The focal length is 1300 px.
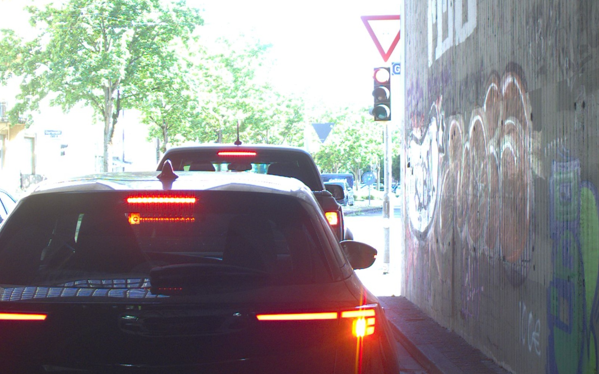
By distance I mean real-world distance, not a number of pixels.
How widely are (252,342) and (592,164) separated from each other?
11.6 feet

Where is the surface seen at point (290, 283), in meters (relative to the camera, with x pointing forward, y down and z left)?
(4.52, 0.33, 0.03)

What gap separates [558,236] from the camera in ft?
26.9

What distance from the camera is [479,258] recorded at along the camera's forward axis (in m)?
11.1

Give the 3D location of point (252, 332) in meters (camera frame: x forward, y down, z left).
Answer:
(4.36, 0.48, 0.16)

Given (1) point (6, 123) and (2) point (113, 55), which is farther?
(1) point (6, 123)

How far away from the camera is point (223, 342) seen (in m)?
4.34

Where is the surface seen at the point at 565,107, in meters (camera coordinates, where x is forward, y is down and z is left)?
(8.00, -0.49, -1.63)

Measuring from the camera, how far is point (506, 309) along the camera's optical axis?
9.89m

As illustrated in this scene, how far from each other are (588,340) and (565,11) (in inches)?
79.6

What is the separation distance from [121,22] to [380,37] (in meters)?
38.3

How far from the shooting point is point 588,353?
24.3ft

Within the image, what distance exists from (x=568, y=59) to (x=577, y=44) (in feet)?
0.85

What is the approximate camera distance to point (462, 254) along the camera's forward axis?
39.4 ft

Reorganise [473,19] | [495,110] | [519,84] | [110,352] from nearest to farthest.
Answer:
1. [110,352]
2. [519,84]
3. [495,110]
4. [473,19]

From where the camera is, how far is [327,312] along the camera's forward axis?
4.50 meters

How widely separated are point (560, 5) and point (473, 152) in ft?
11.2

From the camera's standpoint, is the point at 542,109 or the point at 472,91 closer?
the point at 542,109

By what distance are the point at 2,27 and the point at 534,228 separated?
55724mm

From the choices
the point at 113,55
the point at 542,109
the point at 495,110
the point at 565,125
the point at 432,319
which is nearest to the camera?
the point at 565,125

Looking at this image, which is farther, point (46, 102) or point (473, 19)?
point (46, 102)

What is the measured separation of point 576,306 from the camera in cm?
775

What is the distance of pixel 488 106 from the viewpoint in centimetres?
1069
